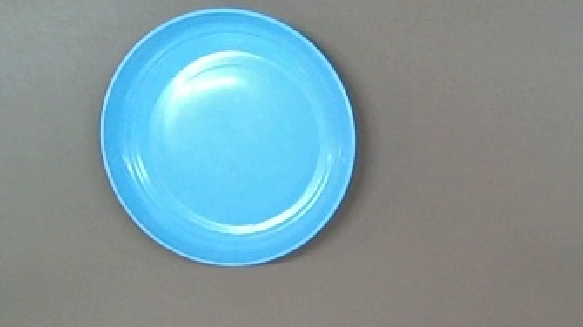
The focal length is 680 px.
[request] I'm wondering whether the blue plate at <228, 120> is less wide than 34 cm. (yes/no)
[reply] Yes.
